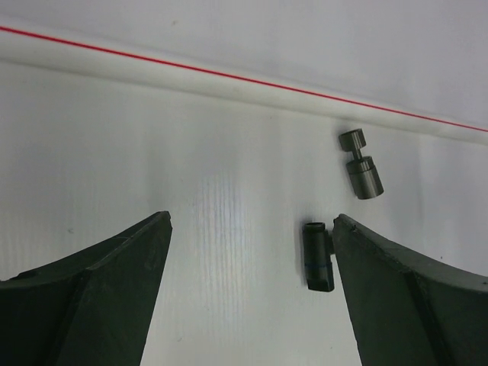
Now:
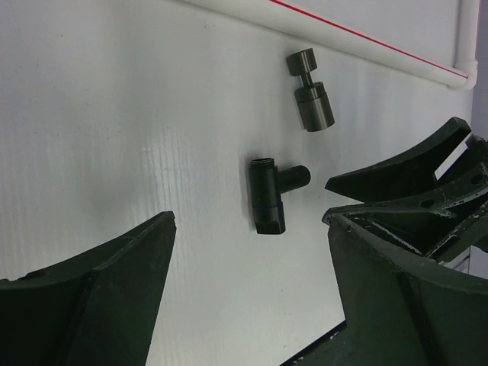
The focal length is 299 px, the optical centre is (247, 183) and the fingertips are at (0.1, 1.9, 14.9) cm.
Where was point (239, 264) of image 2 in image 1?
[290, 316]
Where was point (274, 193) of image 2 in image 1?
[324, 254]
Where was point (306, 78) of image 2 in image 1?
[356, 153]
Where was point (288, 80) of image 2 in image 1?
[341, 155]
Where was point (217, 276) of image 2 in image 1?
[270, 324]
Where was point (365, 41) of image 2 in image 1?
[419, 119]
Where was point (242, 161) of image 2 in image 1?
[296, 224]
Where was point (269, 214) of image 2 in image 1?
[319, 272]
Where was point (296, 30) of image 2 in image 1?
[349, 115]
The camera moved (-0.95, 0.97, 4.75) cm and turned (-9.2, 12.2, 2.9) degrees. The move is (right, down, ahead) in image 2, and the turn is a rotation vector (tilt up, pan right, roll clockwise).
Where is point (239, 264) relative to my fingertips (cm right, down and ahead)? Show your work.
In image 1: (290, 316)
Lens distortion: small
Corrected for the turn = (290, 316) rotated by (9.2, -12.2, -2.9) degrees = (230, 260)
Disparity in x = 230 - 239 = -9 px, too small to triangulate
Depth by eye ≈ 25.6 cm
Right of the camera = (x - centre x) × depth / focal length = (239 - 247) × 25.6 / 299 = -0.7 cm
Down from the camera = (y - centre y) × depth / focal length = (264 - 183) × 25.6 / 299 = 6.9 cm
From the fingertips = (right, down, depth) - fingertips = (-0.7, 6.9, 25.6) - (0.1, 1.9, 14.9) = (-0.8, 5.0, 10.7) cm
Between the fingers? no
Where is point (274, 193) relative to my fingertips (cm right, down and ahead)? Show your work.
In image 1: (324, 254)
Lens distortion: small
Corrected for the turn = (324, 254) rotated by (9.2, -12.2, -2.9) degrees = (260, 201)
Disparity in x = 260 - 274 = -14 px
Pixels from centre = 260 - 247 = 13 px
Depth = (focal length × move right - pixels from centre × move ahead) / disparity = (299 × (-0.95) - 13 × 4.75) / (-14) = (-284.05 - 61.75) / (-14) = -345.8 / (-14) = 24.7 cm
Right of the camera = (x - centre x) × depth / focal length = (274 - 247) × 24.7 / 299 = 2.2 cm
Down from the camera = (y - centre y) × depth / focal length = (193 - 183) × 24.7 / 299 = 0.8 cm
From the fingertips = (right, down, depth) - fingertips = (2.2, 0.8, 24.7) - (0.1, 1.9, 14.9) = (2.1, -1.1, 9.8) cm
Between the fingers? no
